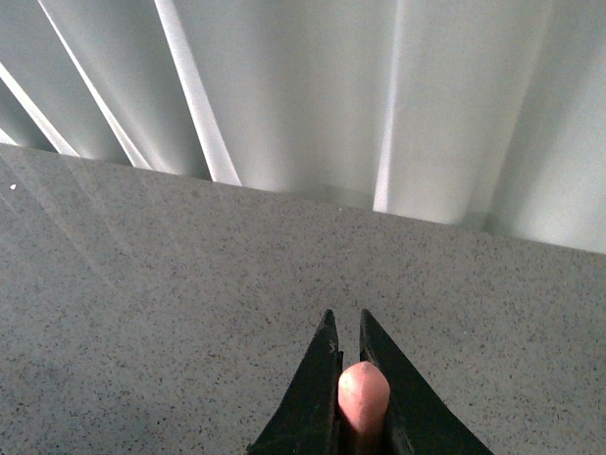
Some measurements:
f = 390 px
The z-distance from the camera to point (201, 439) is 0.283 metres.
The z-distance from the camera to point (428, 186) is 0.376 metres.
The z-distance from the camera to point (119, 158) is 0.554 metres.
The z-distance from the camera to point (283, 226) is 0.427 metres.
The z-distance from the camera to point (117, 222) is 0.464 metres.
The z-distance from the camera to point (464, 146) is 0.333 metres.
